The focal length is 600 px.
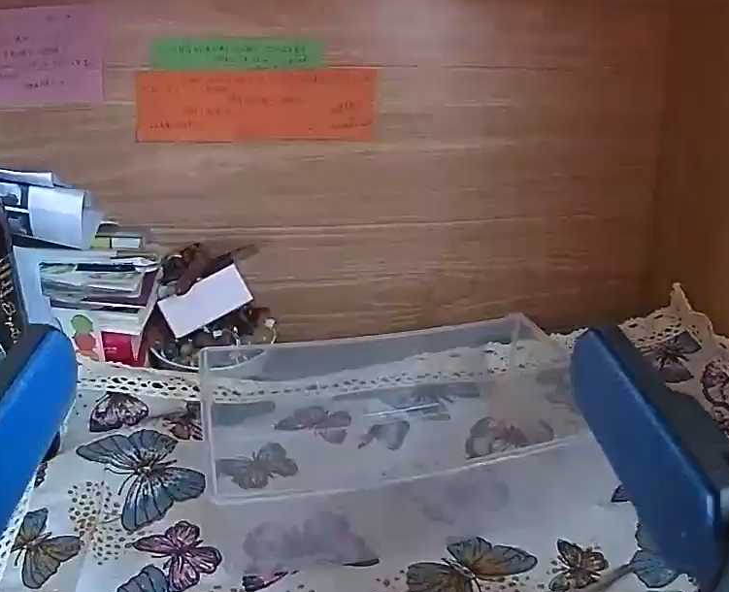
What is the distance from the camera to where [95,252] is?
42.7 cm

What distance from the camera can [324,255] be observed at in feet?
1.822

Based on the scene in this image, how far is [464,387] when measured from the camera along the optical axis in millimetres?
517

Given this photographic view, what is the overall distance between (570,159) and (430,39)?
7.49 inches

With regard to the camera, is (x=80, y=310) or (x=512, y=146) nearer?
(x=80, y=310)

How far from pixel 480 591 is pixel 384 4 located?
17.78 inches

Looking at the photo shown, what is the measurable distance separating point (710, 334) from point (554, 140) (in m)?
0.247

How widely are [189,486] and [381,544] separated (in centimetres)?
13.1

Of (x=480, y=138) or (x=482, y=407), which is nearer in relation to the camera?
(x=482, y=407)

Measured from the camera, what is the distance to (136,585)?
0.982 feet

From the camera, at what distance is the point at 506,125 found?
21.14 inches

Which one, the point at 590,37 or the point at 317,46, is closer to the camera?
the point at 317,46

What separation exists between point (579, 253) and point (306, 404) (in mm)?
327

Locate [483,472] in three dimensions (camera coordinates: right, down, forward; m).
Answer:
(0.086, 0.130, 0.415)

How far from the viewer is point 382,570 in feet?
1.085

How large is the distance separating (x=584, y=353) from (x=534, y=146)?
1.577ft

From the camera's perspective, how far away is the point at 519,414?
1.576 ft

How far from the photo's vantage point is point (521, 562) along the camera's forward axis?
33.4 centimetres

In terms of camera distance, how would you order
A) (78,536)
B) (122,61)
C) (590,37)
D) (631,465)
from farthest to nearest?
(590,37), (122,61), (78,536), (631,465)

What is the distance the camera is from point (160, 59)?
45.2 centimetres

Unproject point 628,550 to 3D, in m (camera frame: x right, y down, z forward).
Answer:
(0.168, 0.173, 0.336)

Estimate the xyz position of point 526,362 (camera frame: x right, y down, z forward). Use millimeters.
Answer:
(133, 59, 483)

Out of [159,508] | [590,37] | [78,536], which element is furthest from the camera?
[590,37]
